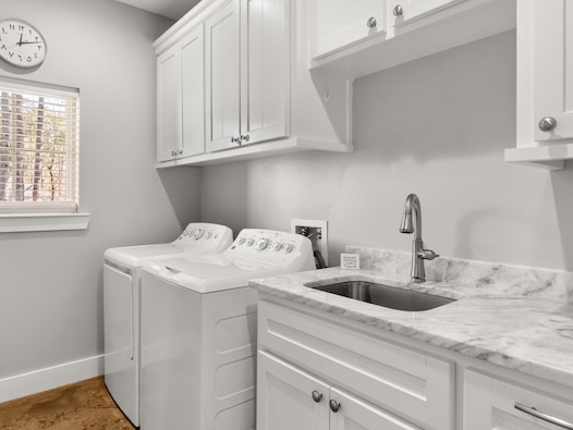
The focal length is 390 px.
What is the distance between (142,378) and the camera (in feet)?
6.65

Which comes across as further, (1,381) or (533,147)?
(1,381)

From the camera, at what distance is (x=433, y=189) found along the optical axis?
164 cm

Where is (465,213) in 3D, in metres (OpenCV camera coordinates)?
(0.70, -0.01, 1.55)

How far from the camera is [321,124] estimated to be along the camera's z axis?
1.82 m

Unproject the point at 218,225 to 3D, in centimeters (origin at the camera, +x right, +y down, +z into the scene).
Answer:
(-46, 7, 257)

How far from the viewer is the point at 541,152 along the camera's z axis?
3.44 ft

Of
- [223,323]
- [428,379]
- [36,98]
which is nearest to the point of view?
[428,379]

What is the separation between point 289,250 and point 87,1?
7.47 ft

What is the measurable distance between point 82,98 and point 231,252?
5.02 ft

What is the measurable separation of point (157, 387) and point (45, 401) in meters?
1.09

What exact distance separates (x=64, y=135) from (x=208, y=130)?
1.09m

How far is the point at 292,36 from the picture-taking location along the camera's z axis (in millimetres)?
1713

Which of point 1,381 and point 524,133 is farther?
point 1,381

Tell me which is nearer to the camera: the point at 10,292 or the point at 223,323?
the point at 223,323

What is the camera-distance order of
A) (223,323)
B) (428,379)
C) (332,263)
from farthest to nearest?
1. (332,263)
2. (223,323)
3. (428,379)

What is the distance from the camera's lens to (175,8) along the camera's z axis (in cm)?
283

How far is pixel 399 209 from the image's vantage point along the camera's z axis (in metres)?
1.77

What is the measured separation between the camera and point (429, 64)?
5.34 feet

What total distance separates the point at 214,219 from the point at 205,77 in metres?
1.14

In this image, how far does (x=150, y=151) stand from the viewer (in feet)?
9.61

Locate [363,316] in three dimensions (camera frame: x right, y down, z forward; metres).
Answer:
(0.22, 0.29, 1.12)

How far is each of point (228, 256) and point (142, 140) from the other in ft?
4.24
